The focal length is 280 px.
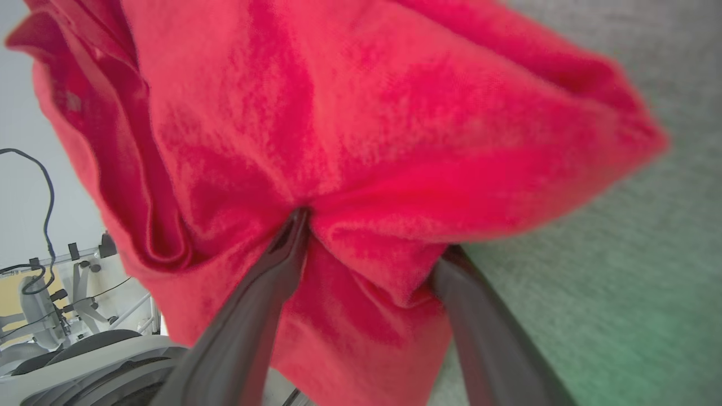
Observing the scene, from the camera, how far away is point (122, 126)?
12.4cm

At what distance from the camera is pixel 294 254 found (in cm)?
8.6

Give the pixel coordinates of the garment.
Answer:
[361,124]

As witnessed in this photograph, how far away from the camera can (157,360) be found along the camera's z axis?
27.5cm

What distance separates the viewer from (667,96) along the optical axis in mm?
53

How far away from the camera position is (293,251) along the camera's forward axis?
86mm

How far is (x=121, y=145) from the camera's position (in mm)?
125

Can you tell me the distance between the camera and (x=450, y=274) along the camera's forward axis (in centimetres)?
7.7
